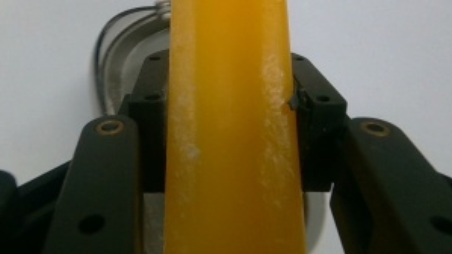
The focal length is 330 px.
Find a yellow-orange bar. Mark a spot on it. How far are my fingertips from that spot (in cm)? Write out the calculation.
Where the fingertips would meet: at (217, 70), depth ~ 10.8 cm
Yellow-orange bar: at (232, 194), depth ~ 7.5 cm
Ahead = object depth - fingertip depth = 7.5 - 10.8 = -3.3 cm
Right of the fingertips ~ 0.2 cm
Down from the fingertips ~ 3.0 cm
Total distance = sqrt(ahead**2 + right**2 + down**2) = sqrt((-3.3)**2 + 0.2**2 + 3.0**2) = 4.5 cm
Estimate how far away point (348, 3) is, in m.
0.22
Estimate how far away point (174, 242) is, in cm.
7.2
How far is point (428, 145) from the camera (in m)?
0.21
